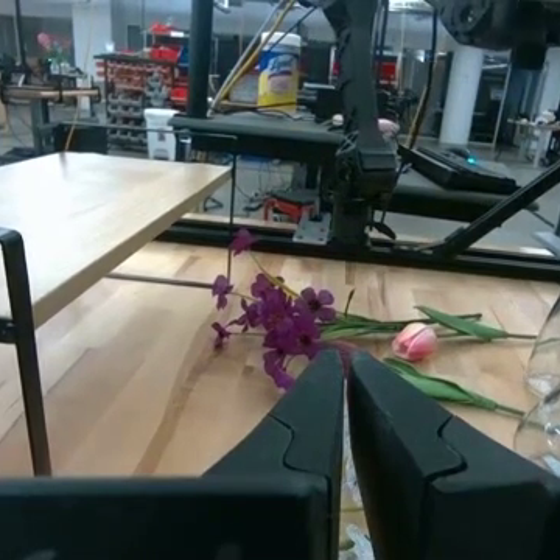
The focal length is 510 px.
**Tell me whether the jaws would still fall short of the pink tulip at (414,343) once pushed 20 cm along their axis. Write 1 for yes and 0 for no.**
1

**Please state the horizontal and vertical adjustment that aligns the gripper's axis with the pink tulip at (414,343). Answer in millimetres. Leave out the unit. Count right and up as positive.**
+97, -159

